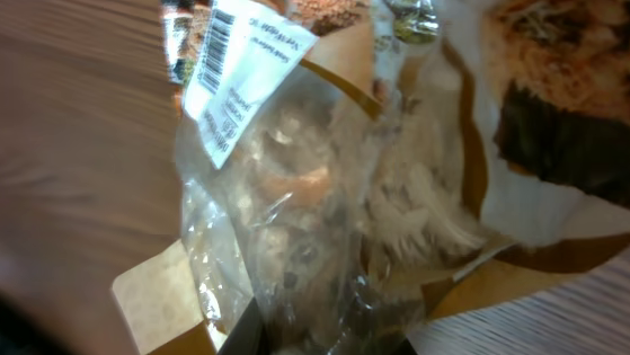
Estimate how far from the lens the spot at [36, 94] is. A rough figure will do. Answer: 0.25 m
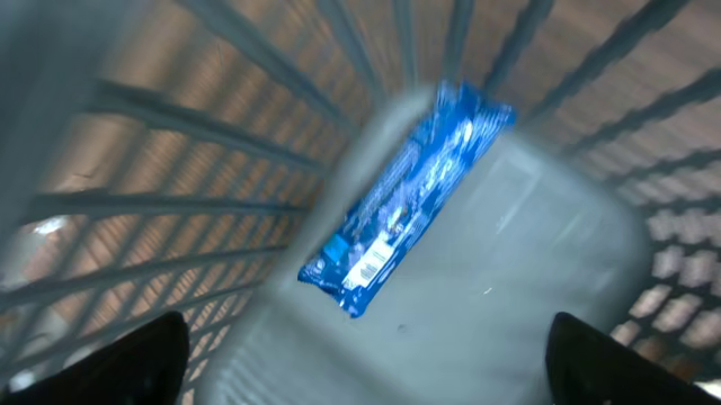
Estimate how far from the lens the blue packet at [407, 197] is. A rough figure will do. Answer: 0.29 m
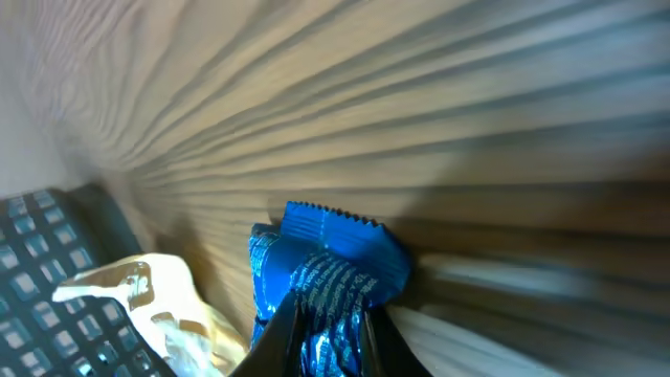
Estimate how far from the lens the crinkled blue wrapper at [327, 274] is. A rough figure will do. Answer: 0.09 m
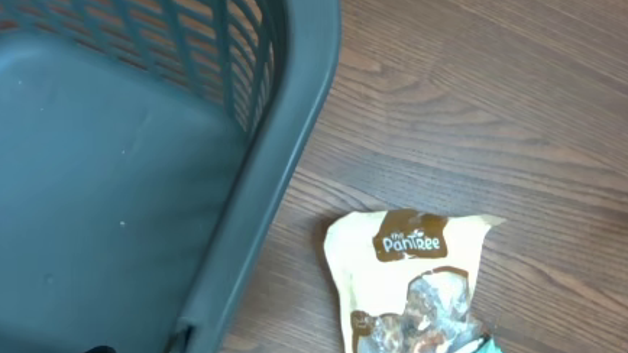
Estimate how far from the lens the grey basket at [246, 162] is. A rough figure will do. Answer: 0.16 m
